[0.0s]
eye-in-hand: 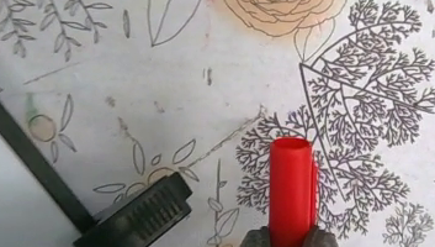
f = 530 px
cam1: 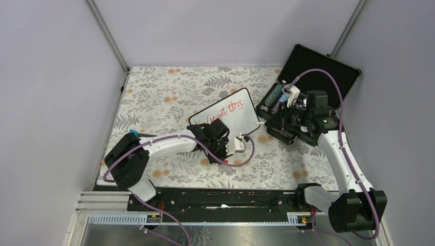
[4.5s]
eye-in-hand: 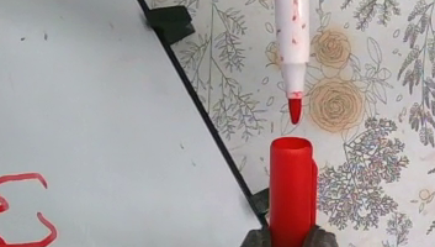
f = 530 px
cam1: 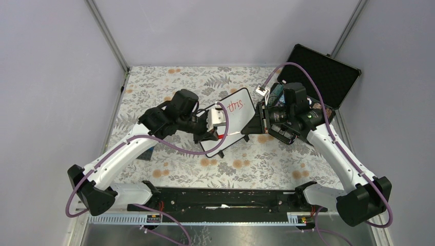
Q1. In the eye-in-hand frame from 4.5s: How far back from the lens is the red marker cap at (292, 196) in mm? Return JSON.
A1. {"estimate_mm": 135}

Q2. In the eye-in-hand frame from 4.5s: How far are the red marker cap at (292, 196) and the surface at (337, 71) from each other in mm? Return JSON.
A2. {"estimate_mm": 267}

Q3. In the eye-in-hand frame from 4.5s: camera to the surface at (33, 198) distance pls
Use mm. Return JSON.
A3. {"estimate_mm": 284}

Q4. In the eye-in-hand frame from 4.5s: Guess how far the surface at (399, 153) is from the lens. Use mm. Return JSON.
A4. {"estimate_mm": 369}

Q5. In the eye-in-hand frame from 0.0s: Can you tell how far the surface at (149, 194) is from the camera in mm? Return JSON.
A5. {"estimate_mm": 150}

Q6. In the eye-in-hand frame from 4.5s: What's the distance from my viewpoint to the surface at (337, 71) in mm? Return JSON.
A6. {"estimate_mm": 387}

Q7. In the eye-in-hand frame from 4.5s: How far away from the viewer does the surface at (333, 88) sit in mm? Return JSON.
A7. {"estimate_mm": 385}

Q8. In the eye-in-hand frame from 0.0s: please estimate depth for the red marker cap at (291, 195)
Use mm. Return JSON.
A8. {"estimate_mm": 134}

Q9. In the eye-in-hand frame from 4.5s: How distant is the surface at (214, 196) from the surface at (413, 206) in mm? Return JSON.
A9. {"estimate_mm": 142}

